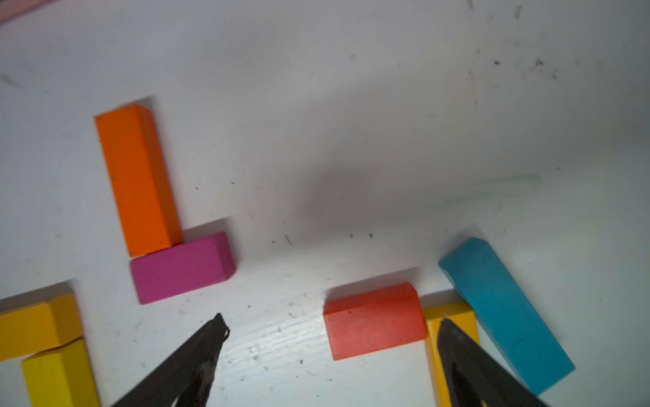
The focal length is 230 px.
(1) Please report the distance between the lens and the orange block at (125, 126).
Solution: ~14.7 centimeters
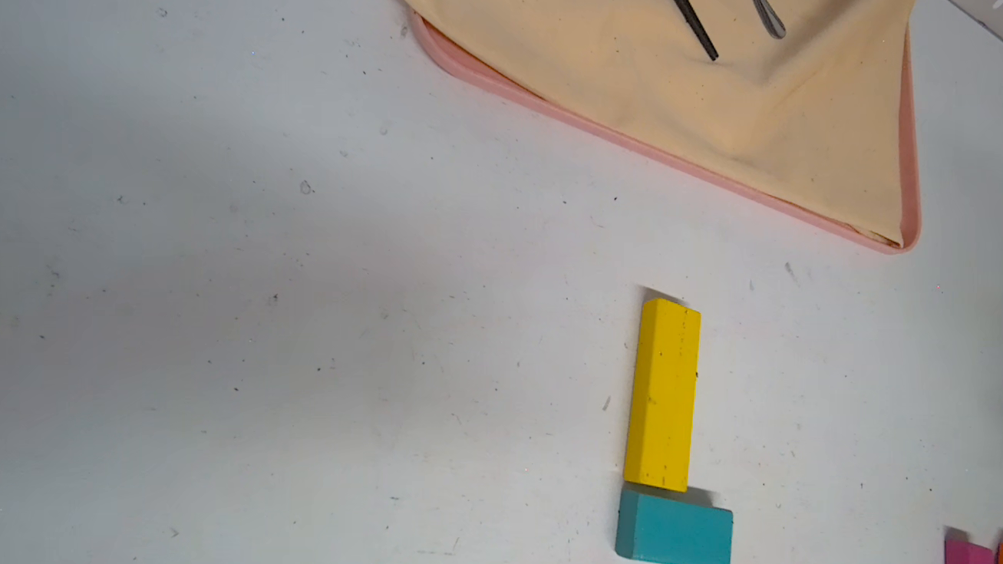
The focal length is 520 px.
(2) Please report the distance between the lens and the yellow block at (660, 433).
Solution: ~25.7 centimeters
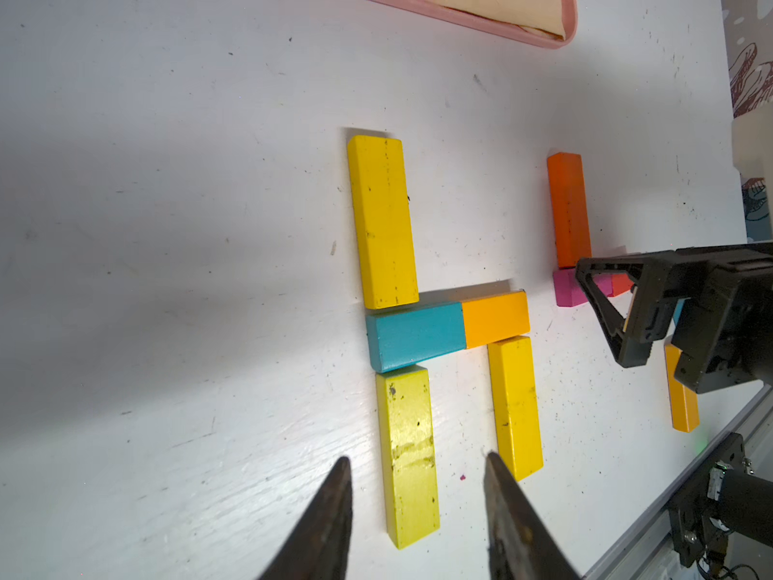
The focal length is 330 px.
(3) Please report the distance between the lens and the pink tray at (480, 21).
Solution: ~23.0 centimeters
